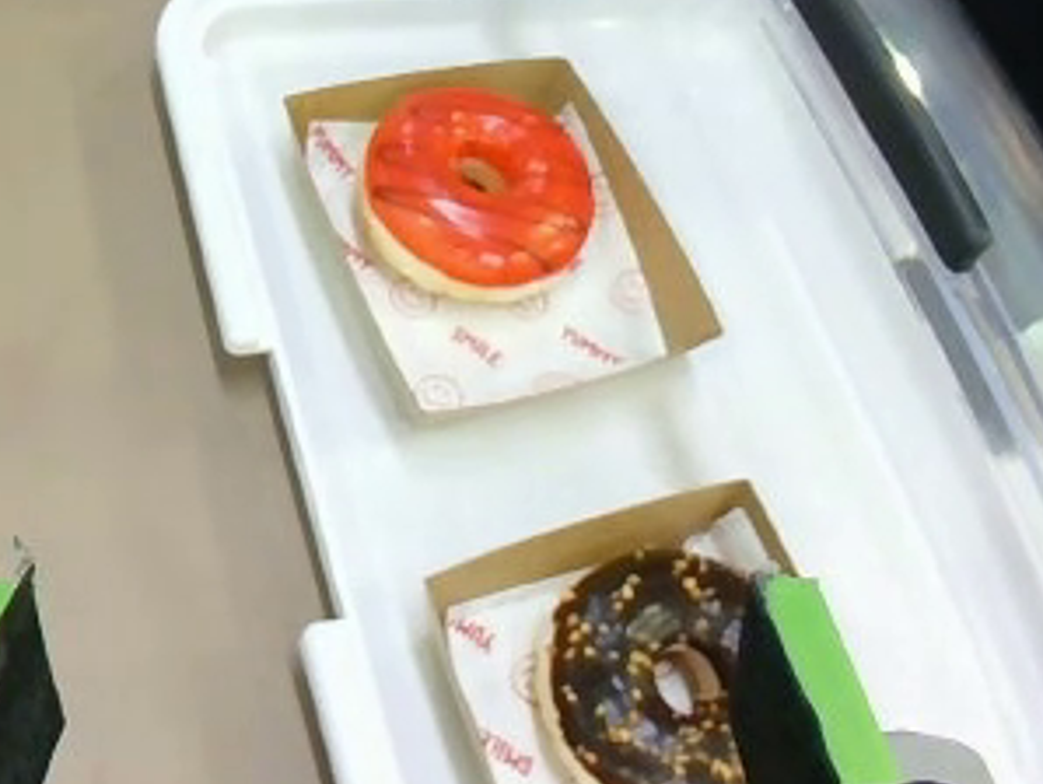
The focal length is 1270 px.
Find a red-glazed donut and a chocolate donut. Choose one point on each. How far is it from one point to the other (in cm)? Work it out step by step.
Red-glazed donut: at (477, 194), depth ~ 47.1 cm
Chocolate donut: at (656, 610), depth ~ 39.2 cm
Gap in the image plane ~ 14.7 cm
Depth gap = 47.1 - 39.2 = 7.9 cm
Total distance = sqrt(gap in the image plane**2 + depth gap**2) = sqrt(14.7**2 + 7.9**2) = 16.7 cm
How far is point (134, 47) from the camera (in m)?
0.525
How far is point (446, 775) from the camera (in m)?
0.371
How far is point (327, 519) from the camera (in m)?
0.399
